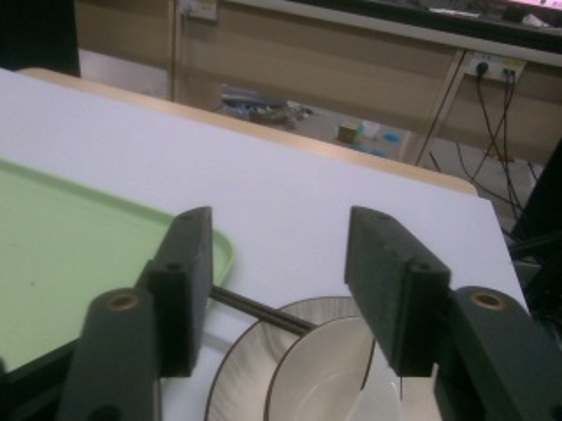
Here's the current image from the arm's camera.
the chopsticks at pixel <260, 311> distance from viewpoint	0.234 meters
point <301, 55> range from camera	1.624 meters
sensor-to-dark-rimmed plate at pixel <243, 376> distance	0.212 meters
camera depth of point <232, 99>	2.507 meters
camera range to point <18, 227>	0.297 meters
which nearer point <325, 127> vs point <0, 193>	point <0, 193>
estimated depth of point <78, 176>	0.375 meters
